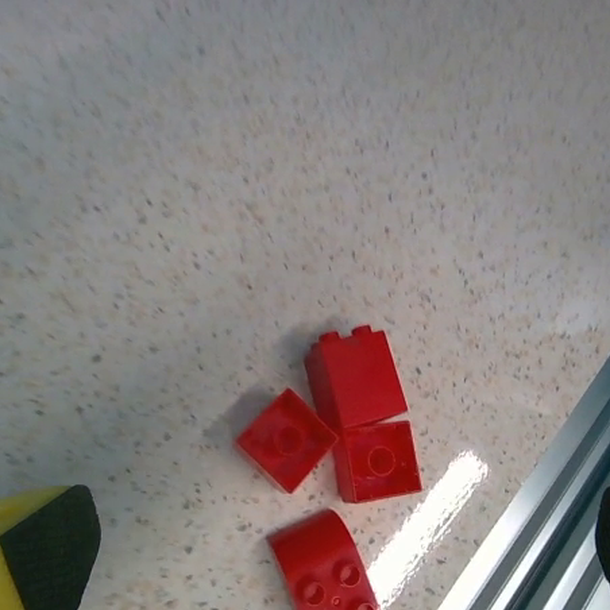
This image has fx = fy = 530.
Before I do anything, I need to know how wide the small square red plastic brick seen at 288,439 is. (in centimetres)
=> The small square red plastic brick seen at 288,439 has a width of 3.2 cm.
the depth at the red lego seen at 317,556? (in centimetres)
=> The distance between the lens and the red lego seen at 317,556 is 21.2 cm.
